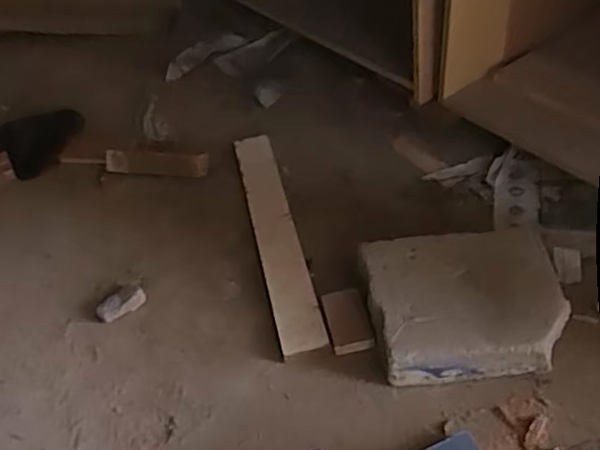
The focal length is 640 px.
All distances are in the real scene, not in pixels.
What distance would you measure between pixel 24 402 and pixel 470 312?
24.26 inches

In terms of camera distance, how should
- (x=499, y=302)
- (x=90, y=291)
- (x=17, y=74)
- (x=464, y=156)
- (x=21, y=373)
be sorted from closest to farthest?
(x=499, y=302)
(x=21, y=373)
(x=90, y=291)
(x=464, y=156)
(x=17, y=74)

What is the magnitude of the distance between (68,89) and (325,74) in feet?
1.912

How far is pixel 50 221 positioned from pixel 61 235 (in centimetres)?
4.8

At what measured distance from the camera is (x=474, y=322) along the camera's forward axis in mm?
791

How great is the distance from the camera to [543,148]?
1082 millimetres

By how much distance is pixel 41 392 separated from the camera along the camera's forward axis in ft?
2.903

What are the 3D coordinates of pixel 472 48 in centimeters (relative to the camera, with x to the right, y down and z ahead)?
(33.2, -33.9, 122.7)

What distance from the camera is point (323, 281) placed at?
952 mm

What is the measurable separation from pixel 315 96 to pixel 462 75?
29.5cm

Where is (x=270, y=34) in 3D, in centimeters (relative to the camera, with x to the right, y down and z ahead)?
(-6.8, -44.6, 149.1)

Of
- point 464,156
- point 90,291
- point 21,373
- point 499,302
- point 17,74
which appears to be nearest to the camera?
point 499,302

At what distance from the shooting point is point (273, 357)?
88.2 centimetres

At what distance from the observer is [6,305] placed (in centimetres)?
102.7

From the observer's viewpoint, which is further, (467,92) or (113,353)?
(467,92)

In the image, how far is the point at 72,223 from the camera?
1144 millimetres

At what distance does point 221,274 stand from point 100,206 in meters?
0.311

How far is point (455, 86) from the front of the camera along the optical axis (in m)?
1.270

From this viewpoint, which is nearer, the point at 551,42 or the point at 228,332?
the point at 228,332

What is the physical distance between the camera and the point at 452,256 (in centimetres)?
87.7

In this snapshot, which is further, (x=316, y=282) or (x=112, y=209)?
(x=112, y=209)

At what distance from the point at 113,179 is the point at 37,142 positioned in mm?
241

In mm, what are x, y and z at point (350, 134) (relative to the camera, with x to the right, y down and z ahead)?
(98, -174, 1231)
